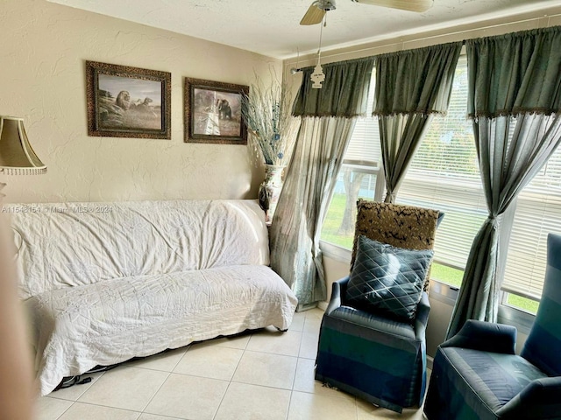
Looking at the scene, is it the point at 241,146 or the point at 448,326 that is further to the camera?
the point at 241,146

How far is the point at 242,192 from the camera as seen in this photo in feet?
11.7

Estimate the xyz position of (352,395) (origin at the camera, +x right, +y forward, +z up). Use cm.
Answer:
(44, 219, -113)

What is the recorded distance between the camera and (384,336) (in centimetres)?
204

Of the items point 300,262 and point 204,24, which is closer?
point 204,24

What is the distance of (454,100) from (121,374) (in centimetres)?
279

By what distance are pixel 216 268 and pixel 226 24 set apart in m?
1.84

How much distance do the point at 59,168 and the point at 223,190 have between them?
136 centimetres

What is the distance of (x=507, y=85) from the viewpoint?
78.9 inches

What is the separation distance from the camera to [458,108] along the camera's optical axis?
93.6 inches

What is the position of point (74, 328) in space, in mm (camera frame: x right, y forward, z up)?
(-1159, 2010, -667)

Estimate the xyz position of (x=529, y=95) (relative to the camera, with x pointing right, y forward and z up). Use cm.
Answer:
(134, 193, 62)

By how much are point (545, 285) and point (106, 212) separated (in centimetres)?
285

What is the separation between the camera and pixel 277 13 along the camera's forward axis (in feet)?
7.54

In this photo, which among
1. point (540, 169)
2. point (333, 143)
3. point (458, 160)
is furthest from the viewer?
point (333, 143)

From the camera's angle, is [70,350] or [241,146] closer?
[70,350]

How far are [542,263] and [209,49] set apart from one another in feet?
9.60

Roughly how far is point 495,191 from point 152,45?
2.68 metres

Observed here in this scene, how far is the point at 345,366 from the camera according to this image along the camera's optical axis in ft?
7.11

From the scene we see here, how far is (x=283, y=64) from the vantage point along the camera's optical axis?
3.58 m

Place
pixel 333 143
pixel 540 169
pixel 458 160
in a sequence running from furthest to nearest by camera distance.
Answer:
pixel 333 143 > pixel 458 160 > pixel 540 169

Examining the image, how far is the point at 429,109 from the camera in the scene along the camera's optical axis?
7.68ft

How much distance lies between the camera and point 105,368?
88.1 inches
